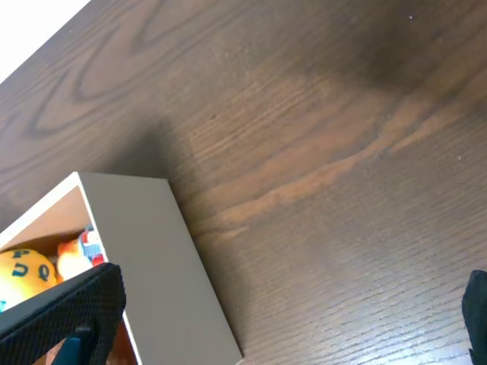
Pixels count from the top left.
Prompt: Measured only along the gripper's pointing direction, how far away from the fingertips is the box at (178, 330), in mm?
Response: Still 116 mm.

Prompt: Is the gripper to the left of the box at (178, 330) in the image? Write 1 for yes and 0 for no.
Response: 0

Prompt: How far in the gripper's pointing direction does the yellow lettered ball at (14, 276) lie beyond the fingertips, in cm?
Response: Roughly 15.6 cm.

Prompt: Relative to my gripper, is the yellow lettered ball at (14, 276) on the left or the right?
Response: Left.

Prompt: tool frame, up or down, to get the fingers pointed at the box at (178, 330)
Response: In the gripper's frame, pointing straight at the box at (178, 330) requires the gripper to move down.

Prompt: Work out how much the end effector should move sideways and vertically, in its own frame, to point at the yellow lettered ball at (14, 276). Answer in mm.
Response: It's 230 mm to the left and 136 mm down.

